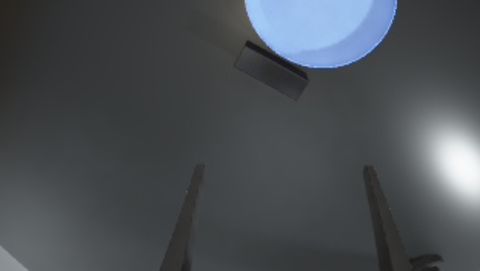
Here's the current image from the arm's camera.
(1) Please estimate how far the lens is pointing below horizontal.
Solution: 58 deg
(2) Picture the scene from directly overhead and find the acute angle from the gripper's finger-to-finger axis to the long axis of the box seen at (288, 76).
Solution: 29 deg
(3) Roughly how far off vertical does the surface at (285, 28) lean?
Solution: 89 deg
